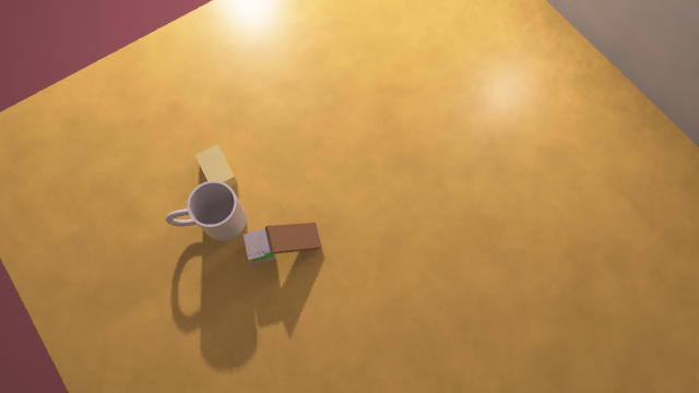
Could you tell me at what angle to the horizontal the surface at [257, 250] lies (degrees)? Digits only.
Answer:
1
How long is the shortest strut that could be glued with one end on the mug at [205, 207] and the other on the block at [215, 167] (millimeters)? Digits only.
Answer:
14
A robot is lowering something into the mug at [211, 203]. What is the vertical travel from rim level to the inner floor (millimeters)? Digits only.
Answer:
80
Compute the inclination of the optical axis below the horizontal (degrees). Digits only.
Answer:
71
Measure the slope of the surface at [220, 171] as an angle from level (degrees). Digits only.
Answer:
0
